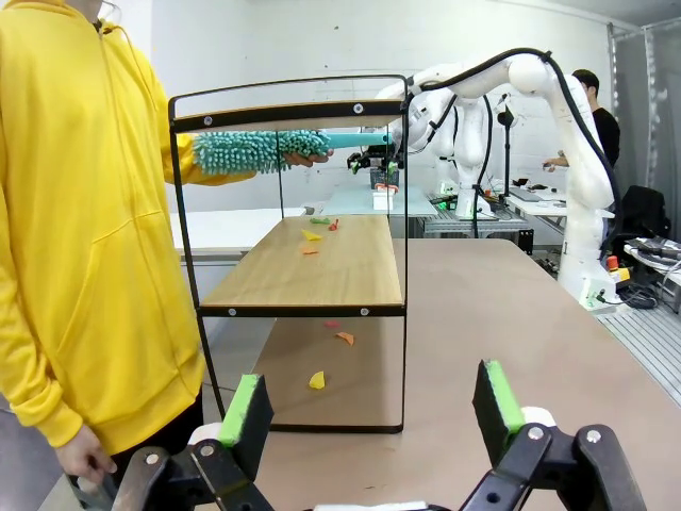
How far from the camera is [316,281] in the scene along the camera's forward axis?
15.96 inches

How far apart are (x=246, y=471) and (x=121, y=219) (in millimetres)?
415

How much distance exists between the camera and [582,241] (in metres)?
0.88

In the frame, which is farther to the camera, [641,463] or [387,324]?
[387,324]

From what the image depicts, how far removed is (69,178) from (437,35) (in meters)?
3.65

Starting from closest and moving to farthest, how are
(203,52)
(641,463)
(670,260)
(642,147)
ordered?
(641,463)
(670,260)
(203,52)
(642,147)

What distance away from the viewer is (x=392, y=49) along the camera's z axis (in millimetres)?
3124

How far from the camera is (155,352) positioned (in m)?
0.49

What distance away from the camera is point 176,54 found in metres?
1.81

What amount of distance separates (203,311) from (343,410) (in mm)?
204

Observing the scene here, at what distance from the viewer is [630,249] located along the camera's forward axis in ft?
3.53

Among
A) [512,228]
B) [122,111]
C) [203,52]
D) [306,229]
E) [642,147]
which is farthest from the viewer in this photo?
[642,147]

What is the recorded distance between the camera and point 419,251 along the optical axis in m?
1.01

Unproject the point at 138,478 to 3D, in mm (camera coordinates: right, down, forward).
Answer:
(-53, 51, 78)

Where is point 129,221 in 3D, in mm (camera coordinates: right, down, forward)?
(-276, -67, 427)

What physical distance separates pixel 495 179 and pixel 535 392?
2941 mm

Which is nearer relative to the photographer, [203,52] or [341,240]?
[341,240]

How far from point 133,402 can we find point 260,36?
11.984 feet

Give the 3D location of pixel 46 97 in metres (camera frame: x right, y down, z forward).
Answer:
(-0.313, -0.184, 0.277)

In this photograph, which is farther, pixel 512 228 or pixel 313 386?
pixel 512 228

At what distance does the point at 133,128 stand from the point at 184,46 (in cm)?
202.8

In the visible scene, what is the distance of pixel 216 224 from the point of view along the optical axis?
4.841 ft

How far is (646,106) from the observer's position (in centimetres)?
266.1
